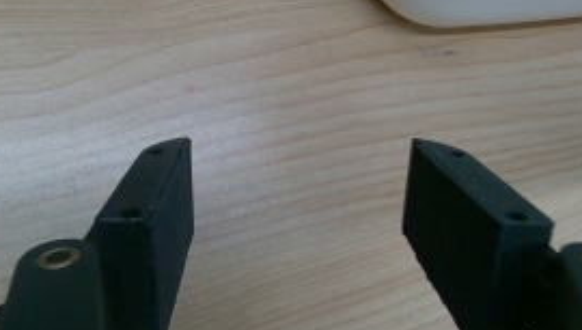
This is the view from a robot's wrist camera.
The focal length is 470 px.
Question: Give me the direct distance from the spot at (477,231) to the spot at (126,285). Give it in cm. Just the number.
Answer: 5.8

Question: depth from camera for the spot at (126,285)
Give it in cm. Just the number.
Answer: 7.4

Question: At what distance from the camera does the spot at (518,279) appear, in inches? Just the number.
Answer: 3.0

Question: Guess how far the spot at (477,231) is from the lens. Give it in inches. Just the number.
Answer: 3.1

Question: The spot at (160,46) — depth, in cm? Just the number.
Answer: 16.9

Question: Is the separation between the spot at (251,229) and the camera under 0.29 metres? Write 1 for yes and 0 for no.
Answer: 1

